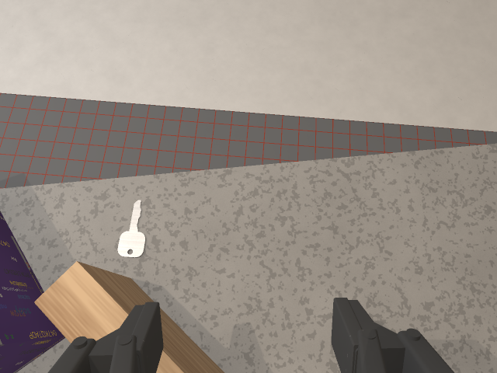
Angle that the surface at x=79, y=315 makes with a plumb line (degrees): 90
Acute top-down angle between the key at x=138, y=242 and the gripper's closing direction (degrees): 84
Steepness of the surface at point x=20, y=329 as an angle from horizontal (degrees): 90
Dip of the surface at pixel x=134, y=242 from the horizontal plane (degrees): 0
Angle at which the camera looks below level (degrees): 71
